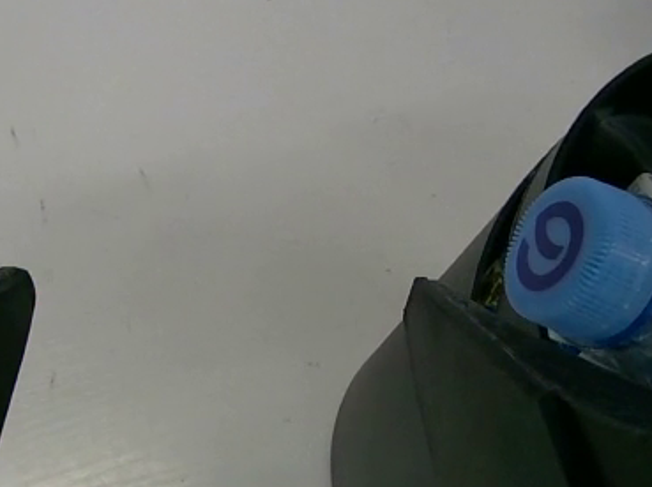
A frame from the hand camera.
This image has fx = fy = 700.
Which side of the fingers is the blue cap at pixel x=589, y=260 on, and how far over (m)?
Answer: right 0.069
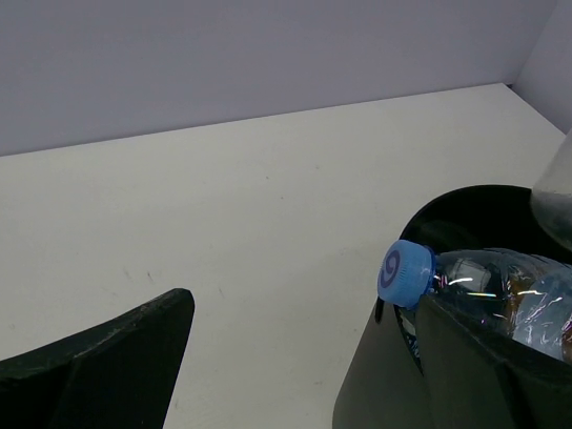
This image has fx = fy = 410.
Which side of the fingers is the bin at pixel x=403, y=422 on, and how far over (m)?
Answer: right 0.054
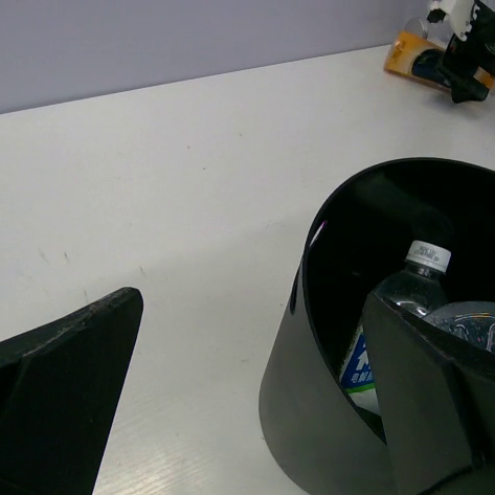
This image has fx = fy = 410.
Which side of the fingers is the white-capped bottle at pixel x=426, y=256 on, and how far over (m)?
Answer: right 0.123
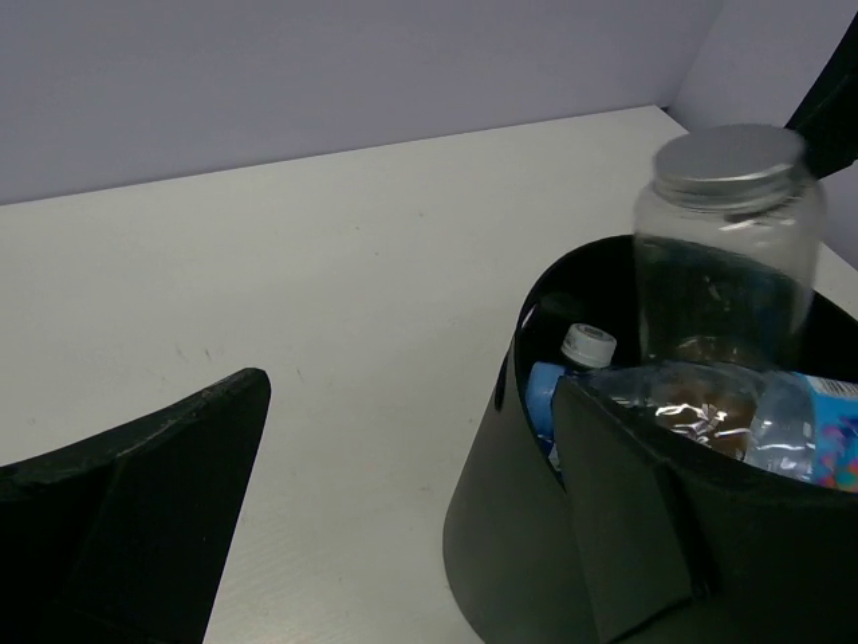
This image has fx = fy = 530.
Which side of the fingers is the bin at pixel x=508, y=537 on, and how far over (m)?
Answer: right 0.045
